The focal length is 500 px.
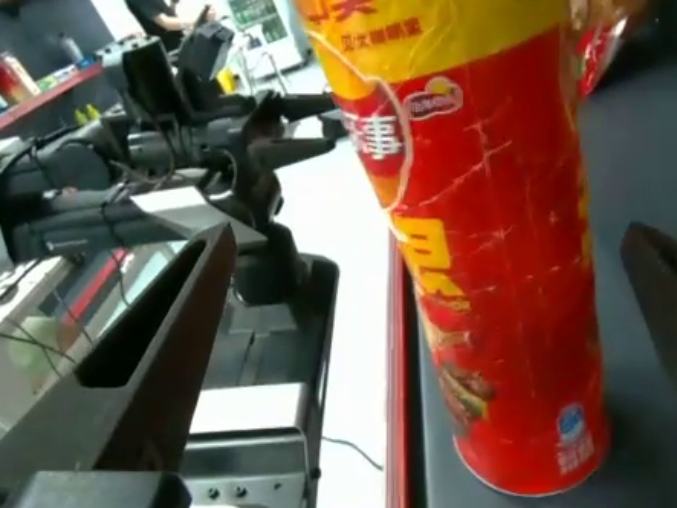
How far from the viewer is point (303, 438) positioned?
454 millimetres

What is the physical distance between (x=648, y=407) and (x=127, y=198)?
49.8 cm

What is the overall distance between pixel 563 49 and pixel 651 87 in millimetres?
395

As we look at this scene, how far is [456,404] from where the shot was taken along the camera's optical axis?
7.00 inches

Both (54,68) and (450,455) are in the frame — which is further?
(54,68)

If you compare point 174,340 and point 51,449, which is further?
point 174,340

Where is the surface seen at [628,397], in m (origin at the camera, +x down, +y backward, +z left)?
(0.064, -0.210, -0.130)

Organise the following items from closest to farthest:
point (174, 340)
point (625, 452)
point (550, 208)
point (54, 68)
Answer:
point (174, 340) < point (550, 208) < point (625, 452) < point (54, 68)

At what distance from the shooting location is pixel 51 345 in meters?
1.187

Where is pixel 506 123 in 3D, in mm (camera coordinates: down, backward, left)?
(-30, -112, -39)

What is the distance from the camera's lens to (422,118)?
11.3cm

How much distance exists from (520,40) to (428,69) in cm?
2.1

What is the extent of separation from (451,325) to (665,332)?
0.207 feet

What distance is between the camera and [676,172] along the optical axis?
31.6 cm

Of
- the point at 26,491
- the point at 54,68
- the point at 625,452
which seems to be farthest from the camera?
the point at 54,68

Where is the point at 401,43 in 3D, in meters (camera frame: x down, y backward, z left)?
(-0.044, -0.104, -0.013)

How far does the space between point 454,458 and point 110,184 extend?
1.457 feet

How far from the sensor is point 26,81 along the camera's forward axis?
9.710 ft

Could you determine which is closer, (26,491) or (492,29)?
(26,491)

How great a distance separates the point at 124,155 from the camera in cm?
50.5

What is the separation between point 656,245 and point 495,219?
0.037 m

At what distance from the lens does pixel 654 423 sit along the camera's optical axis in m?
0.196

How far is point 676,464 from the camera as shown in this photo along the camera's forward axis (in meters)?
0.181
